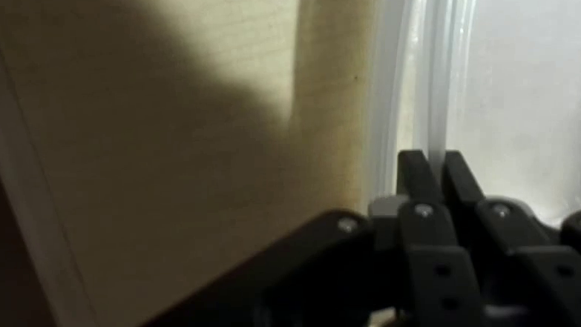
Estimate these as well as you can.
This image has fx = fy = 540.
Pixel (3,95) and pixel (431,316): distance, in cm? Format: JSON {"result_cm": 22.0}
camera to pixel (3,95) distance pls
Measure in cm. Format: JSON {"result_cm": 24.3}
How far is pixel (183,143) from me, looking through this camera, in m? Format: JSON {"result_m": 0.256}
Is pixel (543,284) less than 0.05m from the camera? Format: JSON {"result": false}
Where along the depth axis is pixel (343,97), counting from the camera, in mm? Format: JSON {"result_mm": 256}
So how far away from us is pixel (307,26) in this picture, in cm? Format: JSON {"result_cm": 24.4}
